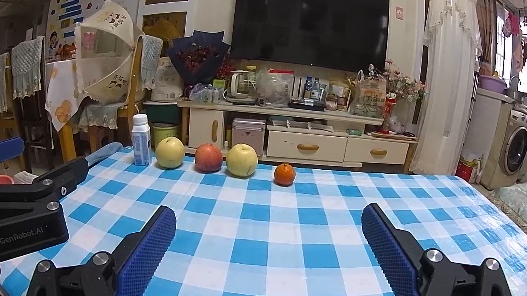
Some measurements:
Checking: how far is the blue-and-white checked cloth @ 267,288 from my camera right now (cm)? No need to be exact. 27 centimeters
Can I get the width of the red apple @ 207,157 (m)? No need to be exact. 0.07 meters
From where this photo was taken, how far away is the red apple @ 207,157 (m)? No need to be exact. 0.58 meters
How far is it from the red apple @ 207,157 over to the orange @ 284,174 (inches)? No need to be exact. 8 inches
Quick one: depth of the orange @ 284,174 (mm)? 559 millimeters
